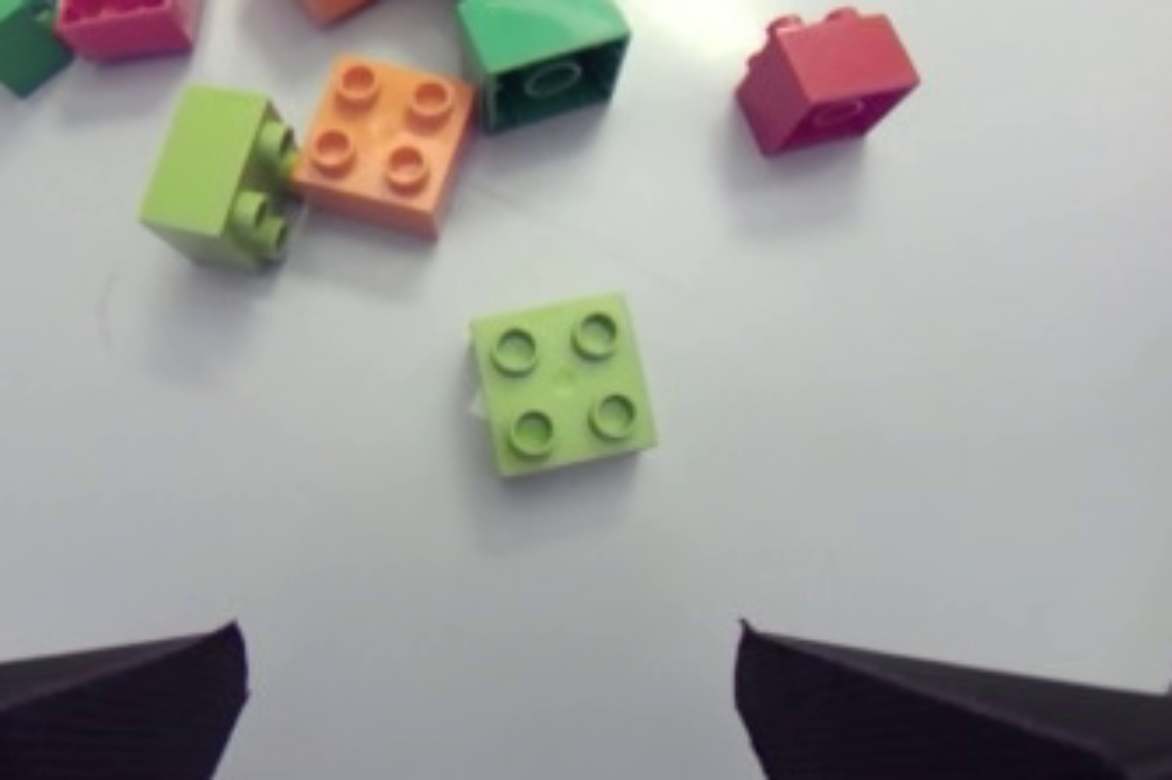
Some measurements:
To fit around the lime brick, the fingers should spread 0.033 meters.
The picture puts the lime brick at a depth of 0.153 meters.
